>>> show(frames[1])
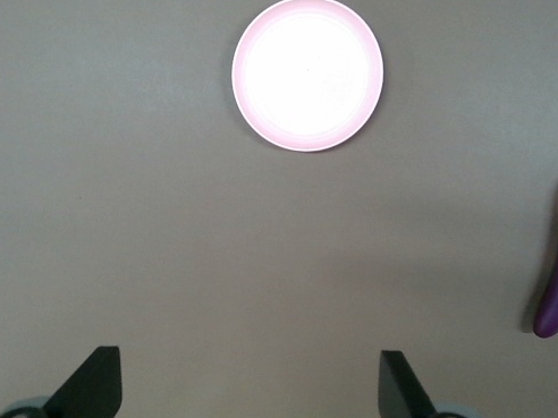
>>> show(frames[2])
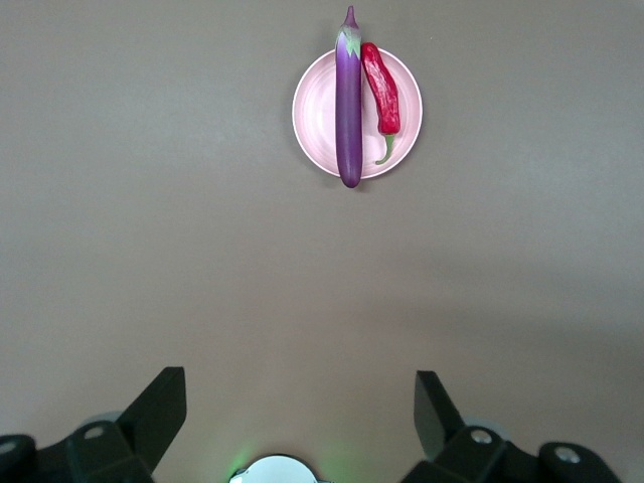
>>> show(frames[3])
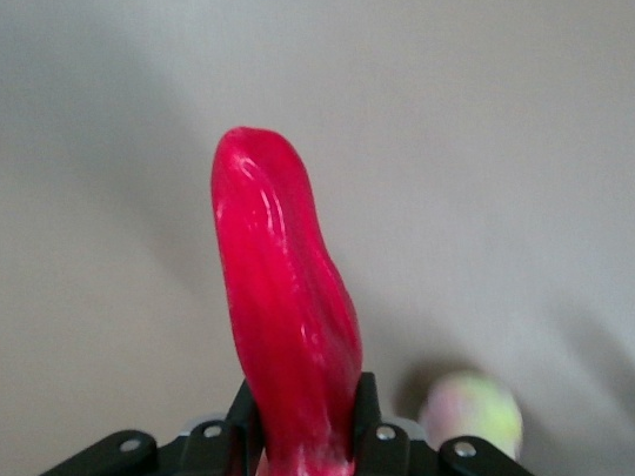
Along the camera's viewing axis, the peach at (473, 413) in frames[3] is 327mm out.
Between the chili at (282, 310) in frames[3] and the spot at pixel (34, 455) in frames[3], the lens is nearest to the chili at (282, 310) in frames[3].
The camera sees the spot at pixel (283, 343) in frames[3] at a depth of 122mm.
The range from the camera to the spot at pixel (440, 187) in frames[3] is 342mm.
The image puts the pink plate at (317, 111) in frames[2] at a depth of 617mm.
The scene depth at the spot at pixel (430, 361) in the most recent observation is 362mm.
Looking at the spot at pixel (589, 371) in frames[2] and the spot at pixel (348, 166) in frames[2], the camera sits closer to the spot at pixel (348, 166) in frames[2].
